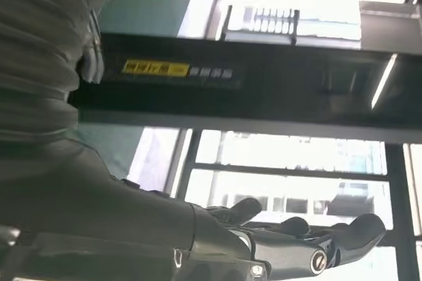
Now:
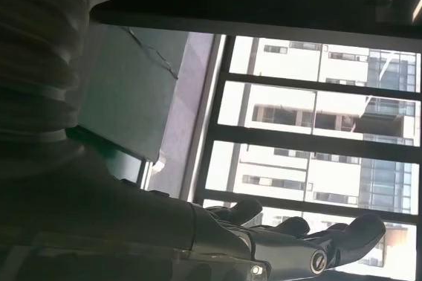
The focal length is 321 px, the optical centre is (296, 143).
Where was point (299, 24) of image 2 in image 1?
[254, 116]
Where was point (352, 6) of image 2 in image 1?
[307, 97]
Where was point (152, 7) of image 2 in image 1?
[96, 101]
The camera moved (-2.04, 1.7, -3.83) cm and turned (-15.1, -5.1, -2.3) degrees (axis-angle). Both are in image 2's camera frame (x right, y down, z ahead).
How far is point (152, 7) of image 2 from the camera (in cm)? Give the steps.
Same point in image 1: (96, 101)
Lens distortion: small
Corrected for the turn = (96, 101) rotated by (15.1, 5.1, 2.3) degrees = (124, 6)
Parallax in x = 124 - 152 = -28 px
Pixels from centre = 124 - 296 = -172 px
Depth = (focal length * move right - pixels from centre * move ahead) / parallax = (321 * (-2.04) - (-172) * (-3.83)) / (-28) = (-654.84 - 658.76) / (-28) = -1313.6 / (-28) = 46.9 cm
